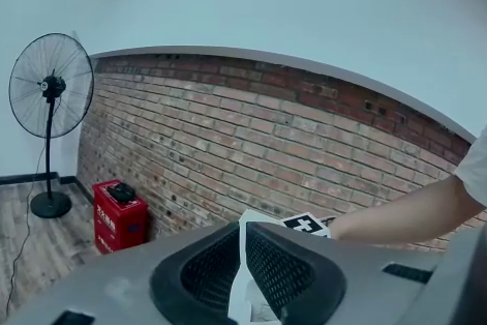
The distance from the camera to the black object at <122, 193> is 76.3 cm.
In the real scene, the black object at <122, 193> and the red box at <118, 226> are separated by 19.0 cm, point to point.
